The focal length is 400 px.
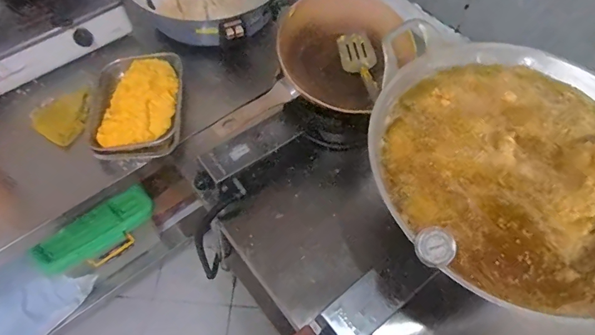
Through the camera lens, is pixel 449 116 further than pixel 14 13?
No

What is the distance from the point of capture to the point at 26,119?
0.962 m

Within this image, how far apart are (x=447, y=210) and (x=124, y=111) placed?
718mm

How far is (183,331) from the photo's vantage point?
1.321m

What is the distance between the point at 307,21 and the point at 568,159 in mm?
565

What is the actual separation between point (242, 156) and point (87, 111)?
1.368 ft

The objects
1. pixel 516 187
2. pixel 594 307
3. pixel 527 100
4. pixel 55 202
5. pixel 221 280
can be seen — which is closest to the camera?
pixel 594 307

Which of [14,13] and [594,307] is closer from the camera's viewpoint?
[594,307]

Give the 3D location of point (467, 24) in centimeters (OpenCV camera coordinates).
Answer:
(45.0, -37.9, 106.3)

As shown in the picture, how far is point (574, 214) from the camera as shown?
0.604 meters

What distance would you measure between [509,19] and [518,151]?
0.514 metres

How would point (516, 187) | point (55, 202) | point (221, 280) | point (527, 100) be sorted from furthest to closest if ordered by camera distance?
point (221, 280), point (55, 202), point (527, 100), point (516, 187)

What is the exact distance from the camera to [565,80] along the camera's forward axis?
73.1 cm

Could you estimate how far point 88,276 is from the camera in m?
1.208

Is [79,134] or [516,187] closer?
[516,187]

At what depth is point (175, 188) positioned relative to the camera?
133.0 cm

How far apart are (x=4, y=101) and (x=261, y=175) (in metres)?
0.673

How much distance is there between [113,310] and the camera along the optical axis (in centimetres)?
138.5

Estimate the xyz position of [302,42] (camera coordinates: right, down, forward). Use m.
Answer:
(0.011, -0.280, 0.900)

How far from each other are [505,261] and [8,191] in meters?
0.957

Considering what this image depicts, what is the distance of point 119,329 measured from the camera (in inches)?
52.95

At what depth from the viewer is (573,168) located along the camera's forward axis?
63.0 centimetres

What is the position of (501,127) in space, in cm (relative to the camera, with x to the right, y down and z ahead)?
(34.8, -6.8, 68.4)
